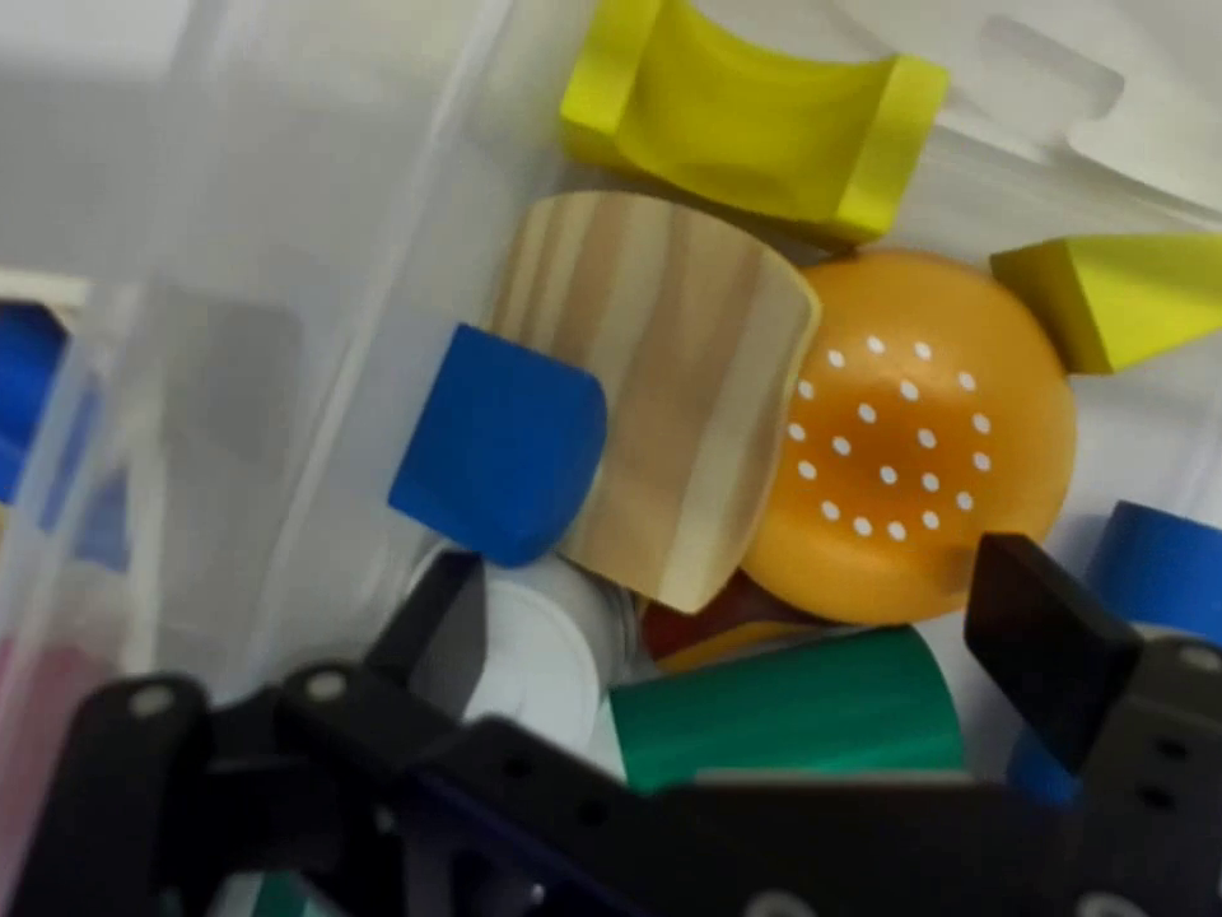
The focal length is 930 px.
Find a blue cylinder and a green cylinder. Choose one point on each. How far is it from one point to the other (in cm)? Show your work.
Blue cylinder: at (1186, 577), depth ≈ 17.1 cm
Green cylinder: at (830, 708), depth ≈ 16.5 cm
Offset in the image plane ≈ 7.1 cm
Depth offset = 17.1 − 16.5 = 0.6 cm
Straight-line distance = √(offset in the image plane² + depth offset²) = √(7.1² + 0.6²) = 7.1 cm
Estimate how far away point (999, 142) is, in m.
0.190
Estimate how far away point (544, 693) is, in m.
0.163
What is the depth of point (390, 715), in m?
0.105
